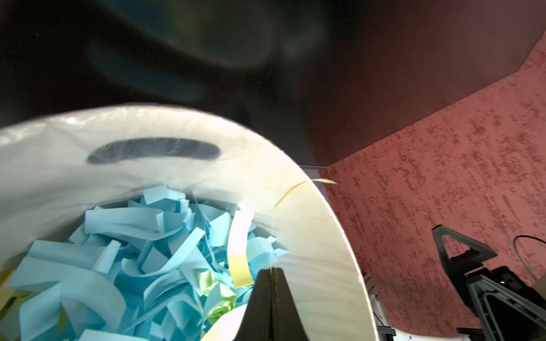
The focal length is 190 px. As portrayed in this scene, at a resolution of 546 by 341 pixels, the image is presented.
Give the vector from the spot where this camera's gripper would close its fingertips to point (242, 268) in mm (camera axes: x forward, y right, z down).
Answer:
(82, -27, 36)

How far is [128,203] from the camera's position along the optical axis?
18.3 cm

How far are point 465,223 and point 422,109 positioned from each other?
0.444 m

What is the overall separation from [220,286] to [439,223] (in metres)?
0.716

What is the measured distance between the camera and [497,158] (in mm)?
507

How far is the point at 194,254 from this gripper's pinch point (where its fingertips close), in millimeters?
92

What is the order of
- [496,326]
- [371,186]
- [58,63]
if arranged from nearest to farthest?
1. [58,63]
2. [496,326]
3. [371,186]

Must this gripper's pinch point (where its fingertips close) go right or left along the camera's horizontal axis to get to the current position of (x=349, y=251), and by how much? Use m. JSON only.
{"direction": "right", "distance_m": 0.075}

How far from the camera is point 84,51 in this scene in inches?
3.80

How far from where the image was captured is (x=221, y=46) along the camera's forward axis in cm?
11.7

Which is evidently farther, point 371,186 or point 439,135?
point 371,186

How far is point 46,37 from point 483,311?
1.270 ft

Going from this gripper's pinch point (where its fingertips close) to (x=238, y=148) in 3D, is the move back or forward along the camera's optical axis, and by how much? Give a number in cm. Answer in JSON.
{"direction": "forward", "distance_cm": 7.2}

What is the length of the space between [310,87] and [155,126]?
13.5 centimetres

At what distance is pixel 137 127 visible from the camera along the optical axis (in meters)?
0.111

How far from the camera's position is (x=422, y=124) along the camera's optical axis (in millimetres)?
618

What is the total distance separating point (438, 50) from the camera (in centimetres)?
19.0

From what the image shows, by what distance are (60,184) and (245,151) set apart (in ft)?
0.388

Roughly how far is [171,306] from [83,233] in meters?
0.098

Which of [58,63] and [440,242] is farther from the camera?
[440,242]

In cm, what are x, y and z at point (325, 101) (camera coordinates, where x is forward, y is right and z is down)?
(21.3, 6.0, -7.0)

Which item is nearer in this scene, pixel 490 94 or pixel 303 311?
pixel 303 311

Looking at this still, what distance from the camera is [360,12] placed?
0.408 feet

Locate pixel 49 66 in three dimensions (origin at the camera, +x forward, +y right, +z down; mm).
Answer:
(98, -113, -49)

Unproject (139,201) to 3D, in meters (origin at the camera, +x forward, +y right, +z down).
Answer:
(0.184, -0.127, 0.030)

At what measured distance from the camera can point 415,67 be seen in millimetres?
204

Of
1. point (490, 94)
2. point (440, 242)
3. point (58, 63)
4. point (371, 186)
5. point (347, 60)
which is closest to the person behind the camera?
point (58, 63)
